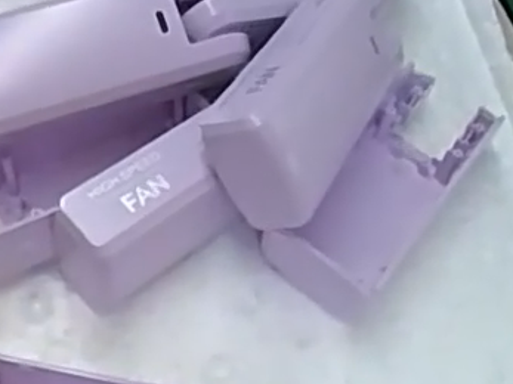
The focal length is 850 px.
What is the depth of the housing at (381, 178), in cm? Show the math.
Endpoints: (481, 107), (328, 312)
Actual span: about 9.8 cm
Apparent span = sqrt((481 - 328)^2 + (312 - 107)^2) = 256 px
Depth = focal length * actual span / apparent span = 850 * 9.8 / 256 = 32.5 cm
